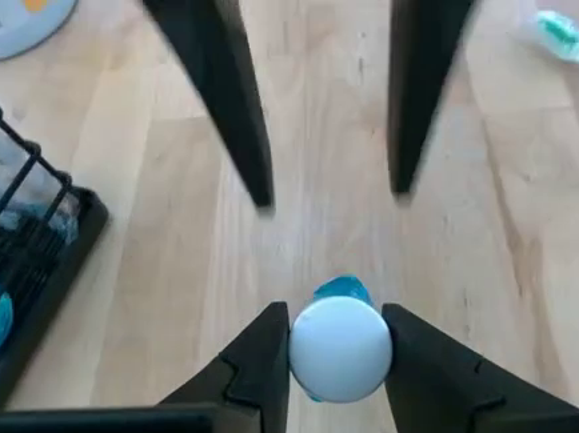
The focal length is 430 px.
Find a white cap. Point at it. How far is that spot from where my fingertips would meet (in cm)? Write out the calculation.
Where the fingertips would meet: pixel (335, 319), depth ≈ 11.0 cm
White cap: pixel (340, 345), depth ≈ 9.0 cm
Ahead = object depth - fingertip depth = 9.0 - 11.0 = -2.0 cm
Right of the fingertips ≈ -0.1 cm
Down from the fingertips ≈ 0.2 cm
Total distance = sqrt(ahead^2 + right^2 + down^2) = sqrt((-2.0)^2 + (-0.1)^2 + 0.2^2) = 2.0 cm
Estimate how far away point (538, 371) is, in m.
0.167
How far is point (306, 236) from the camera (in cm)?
20.9
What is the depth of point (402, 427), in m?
0.089
